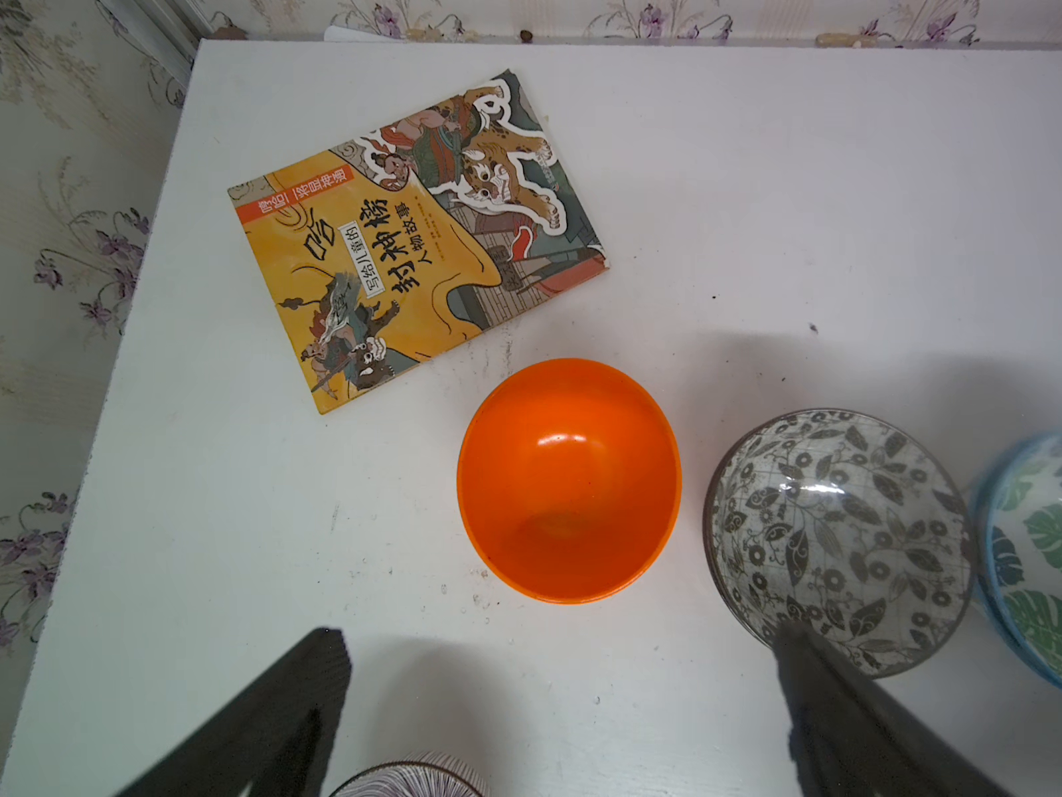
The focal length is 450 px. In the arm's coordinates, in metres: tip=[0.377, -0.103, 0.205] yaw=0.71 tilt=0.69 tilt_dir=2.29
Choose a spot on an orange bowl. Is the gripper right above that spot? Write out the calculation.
Orange bowl: at (567, 457)
Going straight down, the gripper lands at: (565, 559)
Error right in the picture ≈ 0.001 m
Error up in the picture ≈ 0.053 m
Picture right, in the arm's axes = (cos(yaw), sin(yaw)) = (cos(0.71), sin(0.71)) = (0.758, 0.652)
Picture up, in the arm's axes = (-sin(yaw), cos(yaw)) = (-0.652, 0.758)
Move = error right × picture right + error up × picture up = 0.001 × (0.758, 0.652) + 0.053 × (-0.652, 0.758) = (-0.034, 0.041) m
Target = tip + move = (0.377, -0.103) + (-0.034, 0.041) = (0.343, -0.062) m
Distance to move = √((-0.034)² + 0.041²) = 0.053 m
Lined up (within 0.02 m)? 0.053 ≥ 0.02, so no
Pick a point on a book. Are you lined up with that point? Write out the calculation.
Book: at (425, 230)
Going straight down, the gripper lands at: (565, 559)
Error right in the picture ≈ -0.102 m
Error up in the picture ≈ 0.213 m
Picture right, in the arm's axes = (cos(yaw), sin(yaw)) = (cos(0.71), sin(0.71)) = (0.758, 0.652)
Picture up, in the arm's axes = (-sin(yaw), cos(yaw)) = (-0.652, 0.758)
Move = error right × picture right + error up × picture up = -0.102 × (0.758, 0.652) + 0.213 × (-0.652, 0.758) = (-0.216, 0.095) m
Target = tip + move = (0.377, -0.103) + (-0.216, 0.095) = (0.161, -0.008) m
Distance to move = √((-0.216)² + 0.095²) = 0.236 m
Lined up (within 0.02 m)? 0.236 ≥ 0.02, so no
